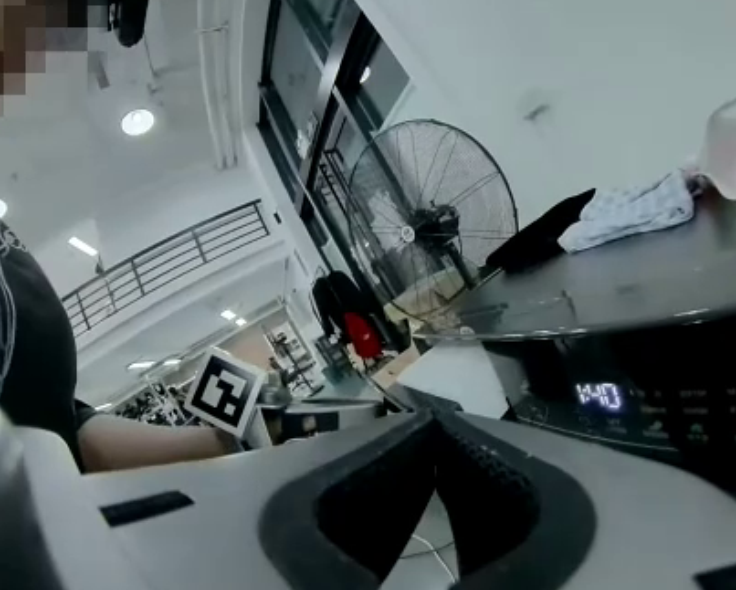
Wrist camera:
The vector from the lit display at (599, 397) to the surface at (282, 125) has a length of four hundred sixty-four centimetres.
The surface at (280, 245) has a depth from the camera of five hundred forty centimetres.
The camera's distance to the lit display at (599, 397) comes out to fourteen centimetres.
The distance between the lens and the surface at (282, 125) is three hundred seventy-two centimetres.
The depth at the surface at (258, 55) is three hundred sixteen centimetres.
The actual distance between the surface at (199, 274) and the surface at (605, 309) is close to five hundred eighty-one centimetres.
The camera's distance to the surface at (258, 444) comes out to twenty-four centimetres.
